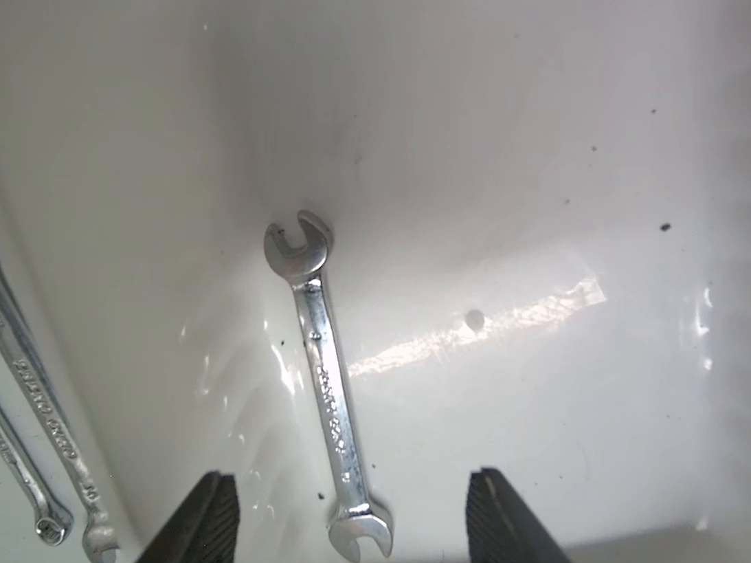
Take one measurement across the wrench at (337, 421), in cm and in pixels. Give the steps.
Real span ≈ 10.7 cm
Edge pixels: (298, 245), (363, 538)
Apparent span = sqrt((363 - 298)^2 + (538 - 245)^2) = 300 px
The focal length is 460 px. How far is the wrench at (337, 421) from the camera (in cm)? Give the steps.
Distance from the camera = focal length * real span / apparent span = 460 * 10.7 / 300 = 16.4 cm
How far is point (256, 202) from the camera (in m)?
0.138
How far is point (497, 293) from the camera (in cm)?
13.8
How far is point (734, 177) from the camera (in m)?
0.123
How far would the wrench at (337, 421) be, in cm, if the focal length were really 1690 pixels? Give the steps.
Distance from the camera = focal length * real span / apparent span = 1690 * 10.7 / 300 = 60.3 cm
